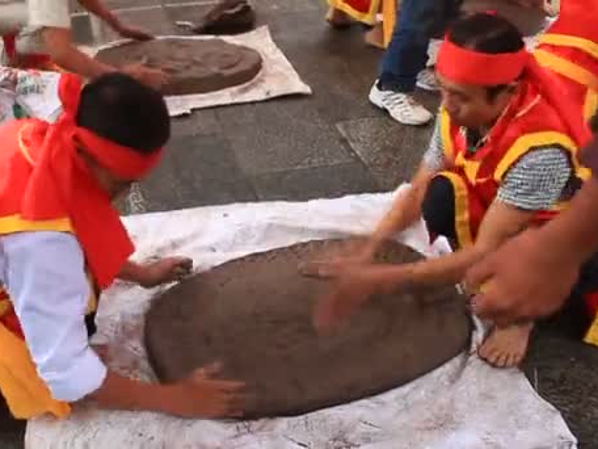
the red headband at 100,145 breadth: 0.05 m.
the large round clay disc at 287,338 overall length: 0.87 m.
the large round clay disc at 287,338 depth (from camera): 3.64 m.
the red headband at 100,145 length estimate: 0.28 m.
